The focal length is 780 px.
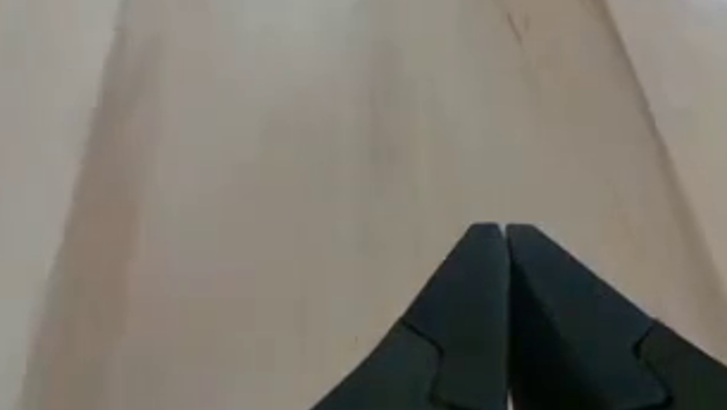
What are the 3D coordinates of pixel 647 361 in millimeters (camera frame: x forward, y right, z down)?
(67, 25, 14)

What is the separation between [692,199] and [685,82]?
0.041m

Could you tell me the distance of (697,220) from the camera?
0.176 meters

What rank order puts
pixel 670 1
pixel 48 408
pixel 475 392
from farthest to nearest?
1. pixel 670 1
2. pixel 48 408
3. pixel 475 392

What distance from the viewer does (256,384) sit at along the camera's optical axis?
150 mm

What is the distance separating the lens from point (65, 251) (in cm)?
16.4

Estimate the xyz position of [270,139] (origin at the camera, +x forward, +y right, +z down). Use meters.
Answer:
(0.184, -0.021, -0.016)

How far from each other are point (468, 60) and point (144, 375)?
0.365 ft

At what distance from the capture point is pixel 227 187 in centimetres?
17.5

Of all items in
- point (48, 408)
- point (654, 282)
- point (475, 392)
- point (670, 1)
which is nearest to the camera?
point (475, 392)

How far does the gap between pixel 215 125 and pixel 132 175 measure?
0.023m

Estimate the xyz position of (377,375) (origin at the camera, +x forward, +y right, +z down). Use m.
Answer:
(0.067, 0.001, 0.014)

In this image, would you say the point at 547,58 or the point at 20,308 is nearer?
the point at 20,308

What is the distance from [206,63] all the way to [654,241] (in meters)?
0.117

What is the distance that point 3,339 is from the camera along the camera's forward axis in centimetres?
15.2

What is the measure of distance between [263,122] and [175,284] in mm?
46

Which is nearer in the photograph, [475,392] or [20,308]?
[475,392]

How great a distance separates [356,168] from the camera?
18.1cm

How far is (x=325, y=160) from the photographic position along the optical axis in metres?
0.182

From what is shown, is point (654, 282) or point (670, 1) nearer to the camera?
point (654, 282)

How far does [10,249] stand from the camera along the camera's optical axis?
0.163 metres

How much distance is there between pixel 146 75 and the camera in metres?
0.195

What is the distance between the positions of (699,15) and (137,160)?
16.5cm
